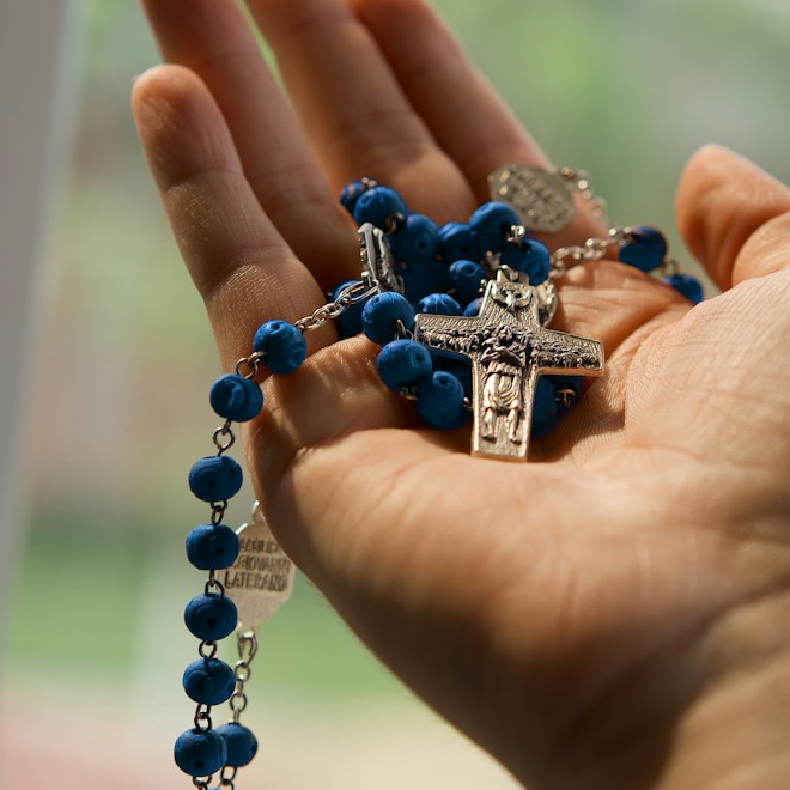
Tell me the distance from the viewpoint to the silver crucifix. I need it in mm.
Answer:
~420 millimetres
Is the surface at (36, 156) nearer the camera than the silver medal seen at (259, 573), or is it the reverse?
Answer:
The silver medal seen at (259, 573)
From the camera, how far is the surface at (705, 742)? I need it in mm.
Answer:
~357 millimetres
